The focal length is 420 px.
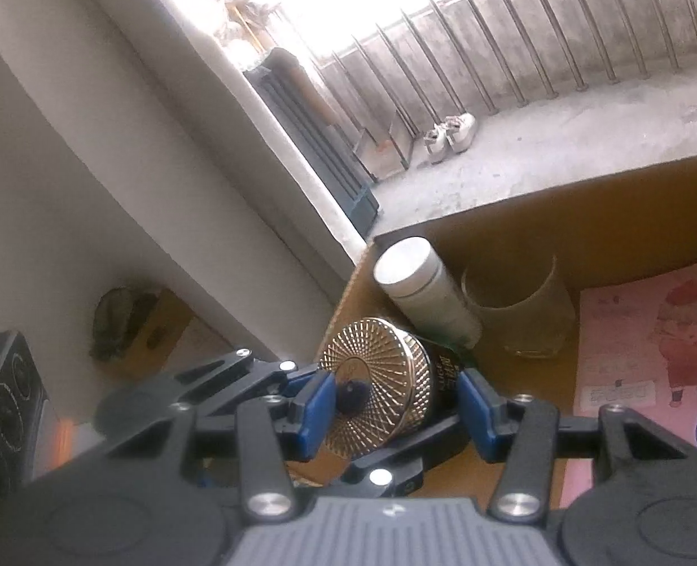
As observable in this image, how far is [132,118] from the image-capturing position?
0.993 meters

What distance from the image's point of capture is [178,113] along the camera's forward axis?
1.071m

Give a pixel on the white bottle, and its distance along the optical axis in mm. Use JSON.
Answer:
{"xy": [427, 293], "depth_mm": 338}

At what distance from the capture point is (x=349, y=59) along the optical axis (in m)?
2.008

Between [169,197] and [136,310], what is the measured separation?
0.440 m

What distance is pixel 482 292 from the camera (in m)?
0.347

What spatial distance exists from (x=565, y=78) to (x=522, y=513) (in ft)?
6.504

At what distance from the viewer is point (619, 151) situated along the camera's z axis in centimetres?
112.8

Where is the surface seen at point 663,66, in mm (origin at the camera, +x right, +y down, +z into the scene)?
(1271, -924, 1204)

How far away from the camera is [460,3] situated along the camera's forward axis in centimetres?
149.7

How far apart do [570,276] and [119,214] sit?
1.111 m

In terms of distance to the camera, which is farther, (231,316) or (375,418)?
(231,316)

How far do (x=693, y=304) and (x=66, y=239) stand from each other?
1.814 metres

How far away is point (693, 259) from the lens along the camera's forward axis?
0.240 metres

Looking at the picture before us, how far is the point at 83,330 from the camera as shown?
1424 millimetres

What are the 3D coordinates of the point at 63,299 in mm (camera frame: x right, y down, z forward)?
(-1129, 57, 1379)

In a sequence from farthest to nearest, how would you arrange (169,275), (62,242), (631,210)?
(62,242) → (169,275) → (631,210)

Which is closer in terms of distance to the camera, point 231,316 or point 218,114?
point 218,114
